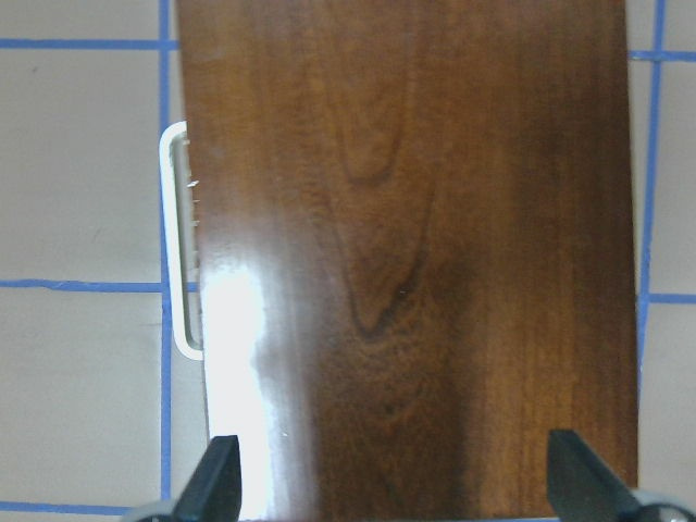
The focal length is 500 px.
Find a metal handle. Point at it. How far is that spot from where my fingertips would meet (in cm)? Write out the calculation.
Where the fingertips would meet: pixel (390, 443), depth ≈ 16.0 cm
Metal handle: pixel (175, 135), depth ≈ 37.7 cm
Ahead = object depth - fingertip depth = 37.7 - 16.0 = 21.7 cm
Right of the fingertips ≈ -14.3 cm
Down from the fingertips ≈ -15.3 cm
Straight-line distance = sqrt(ahead^2 + right^2 + down^2) = sqrt(21.7^2 + (-14.3)^2 + (-15.3)^2) = 30.2 cm
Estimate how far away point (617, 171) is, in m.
0.301
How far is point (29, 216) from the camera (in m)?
0.511
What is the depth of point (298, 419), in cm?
30.6
